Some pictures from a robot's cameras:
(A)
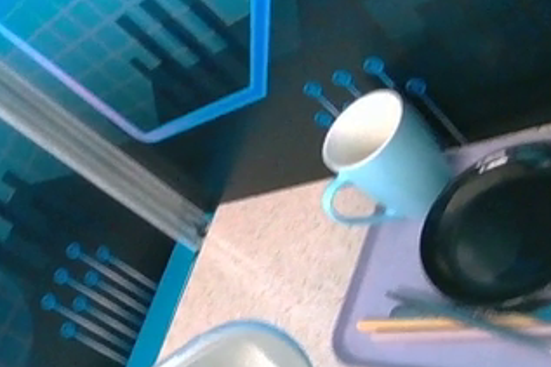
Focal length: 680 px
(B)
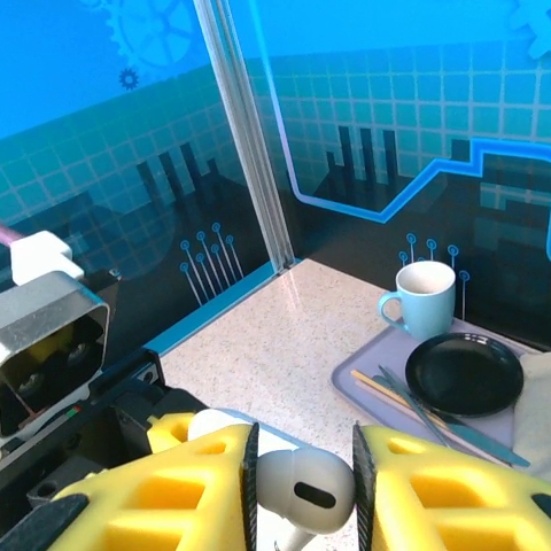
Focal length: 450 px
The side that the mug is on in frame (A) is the right.
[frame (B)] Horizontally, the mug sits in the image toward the right.
